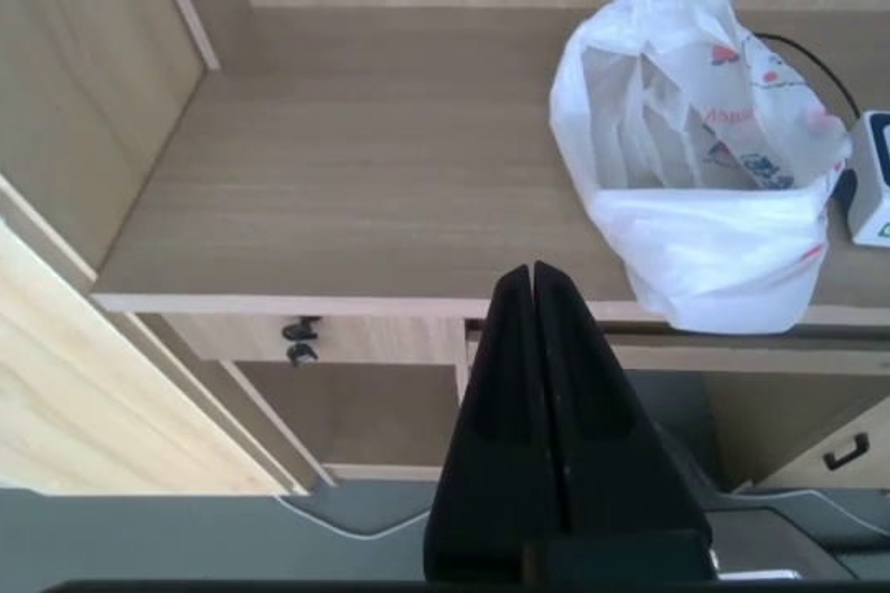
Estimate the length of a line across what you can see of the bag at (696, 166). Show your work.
Physical size ≈ 22.7 cm
Edges: (595, 225), (818, 97)
Size in the image = √((818 - 595)² + (225 - 97)²) = 257 px
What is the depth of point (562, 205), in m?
0.519
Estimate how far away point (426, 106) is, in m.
0.606
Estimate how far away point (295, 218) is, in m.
0.509
